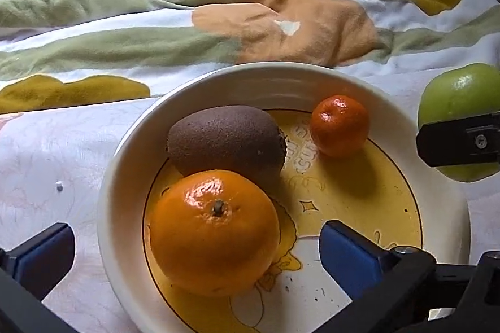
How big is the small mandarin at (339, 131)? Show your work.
True span ≈ 3.9 cm
Endpoints: (339, 94), (339, 159)
Apparent span = 159 − 94 = 65 px
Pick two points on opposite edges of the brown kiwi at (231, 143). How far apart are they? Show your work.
True span ≈ 6.7 cm
Endpoints: (168, 132), (286, 153)
Apparent span = √((286 − 168)² + (153 − 132)²) = 120 px
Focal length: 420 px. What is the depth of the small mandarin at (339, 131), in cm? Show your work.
Distance = focal length × true span ÷ apparent span = 420 × 3.9 ÷ 65 = 25.2 cm
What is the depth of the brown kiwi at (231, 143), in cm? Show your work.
Distance = focal length × true span ÷ apparent span = 420 × 6.7 ÷ 120 = 23.4 cm
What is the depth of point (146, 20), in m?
0.62
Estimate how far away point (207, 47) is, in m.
0.58
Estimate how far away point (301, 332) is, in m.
0.19
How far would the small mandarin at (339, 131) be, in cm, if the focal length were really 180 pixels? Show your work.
Distance = focal length × true span ÷ apparent span = 180 × 3.9 ÷ 65 = 10.8 cm
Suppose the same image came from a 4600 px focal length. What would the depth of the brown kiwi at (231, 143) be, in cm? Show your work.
Distance = focal length × true span ÷ apparent span = 4600 × 6.7 ÷ 120 = 256.8 cm
